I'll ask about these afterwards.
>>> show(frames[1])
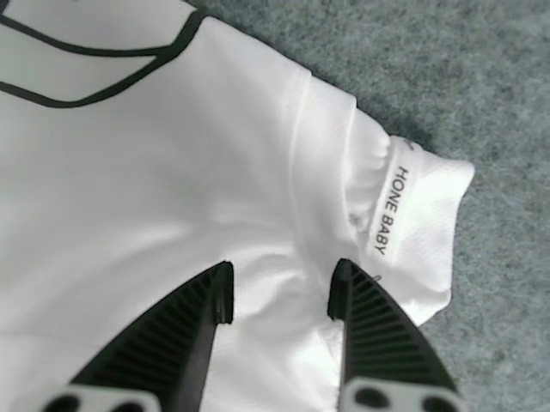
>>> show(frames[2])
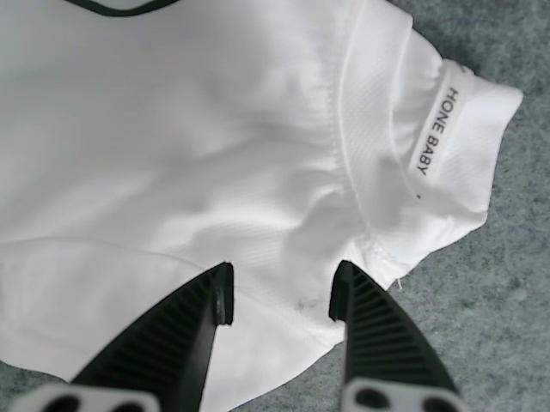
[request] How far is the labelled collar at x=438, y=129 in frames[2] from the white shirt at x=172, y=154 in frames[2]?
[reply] 10.3 centimeters
